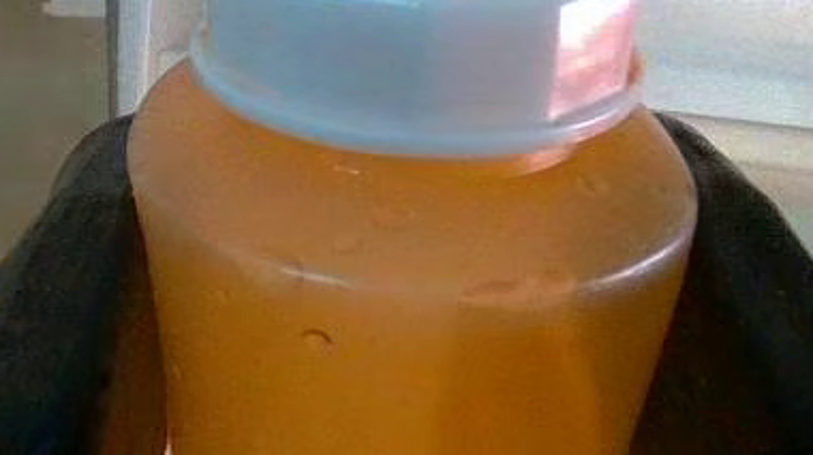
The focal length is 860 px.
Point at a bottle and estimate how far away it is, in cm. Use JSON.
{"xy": [418, 206], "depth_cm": 6.1}
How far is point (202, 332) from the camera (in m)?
0.066
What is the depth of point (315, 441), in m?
0.066
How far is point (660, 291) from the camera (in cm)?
6.5
